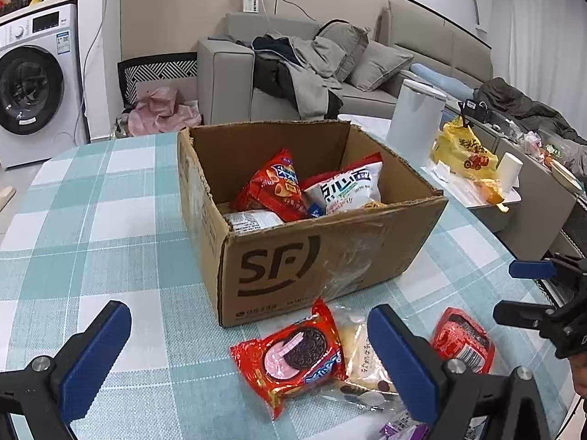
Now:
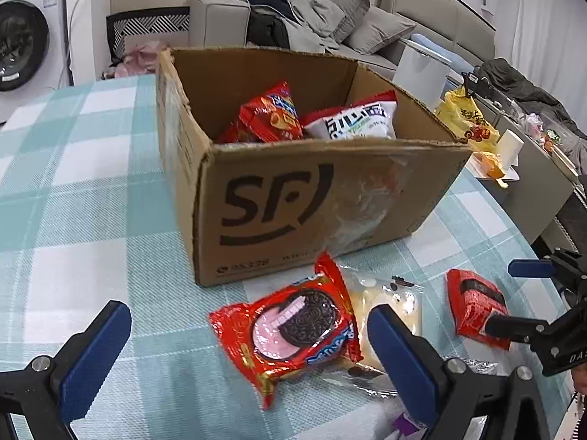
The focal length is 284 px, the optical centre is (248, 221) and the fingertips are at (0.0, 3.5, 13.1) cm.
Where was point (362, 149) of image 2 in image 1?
[341, 221]
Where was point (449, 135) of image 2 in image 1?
[428, 188]
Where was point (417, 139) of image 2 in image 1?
[391, 203]
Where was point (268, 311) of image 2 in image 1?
[275, 344]
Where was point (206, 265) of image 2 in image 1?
[227, 311]
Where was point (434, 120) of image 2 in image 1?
[415, 174]
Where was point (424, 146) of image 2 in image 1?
[397, 208]
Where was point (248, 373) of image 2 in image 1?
[261, 391]
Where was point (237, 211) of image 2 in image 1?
[249, 272]
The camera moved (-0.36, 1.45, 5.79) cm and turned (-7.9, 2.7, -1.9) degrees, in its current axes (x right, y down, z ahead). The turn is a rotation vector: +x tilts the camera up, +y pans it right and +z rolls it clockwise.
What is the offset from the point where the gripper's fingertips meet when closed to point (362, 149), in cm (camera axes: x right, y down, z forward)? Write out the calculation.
Same point in image 1: (341, 221)
Lens distortion: too large to triangulate
Depth ≈ 14.5 cm
Right of the camera ≈ 6.3 cm
Down from the camera ≈ -4.0 cm
From the fingertips = (right, down, depth) - fingertips = (6.3, -4.0, 14.5) - (0.0, 3.5, 13.1) = (6.3, -7.5, 1.4) cm
Is that point where the fingertips would close? no
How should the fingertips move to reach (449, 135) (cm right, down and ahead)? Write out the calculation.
Same point in image 1: (428, 188)
Lens distortion: too large to triangulate
Depth ≈ 20.9 cm
Right of the camera ≈ 19.0 cm
Down from the camera ≈ -8.1 cm
From the fingertips = (right, down, depth) - fingertips = (19.0, -8.1, 20.9) - (0.0, 3.5, 13.1) = (19.0, -11.6, 7.8) cm
Is that point where the fingertips would close? no
